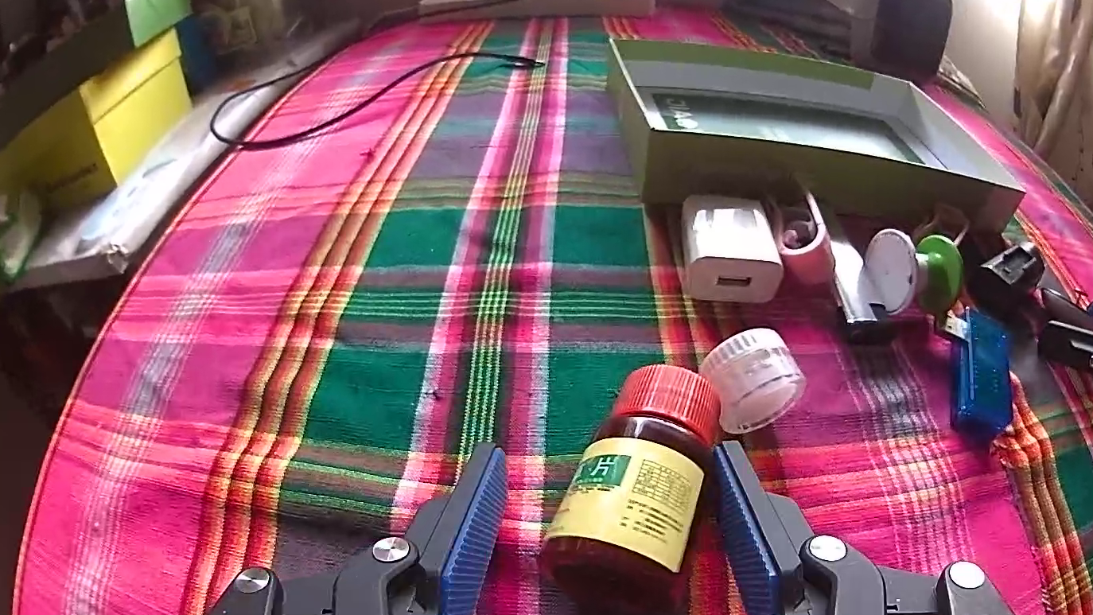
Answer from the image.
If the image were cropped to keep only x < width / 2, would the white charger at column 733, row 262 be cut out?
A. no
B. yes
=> B
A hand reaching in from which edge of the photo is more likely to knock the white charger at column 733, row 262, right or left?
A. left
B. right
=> B
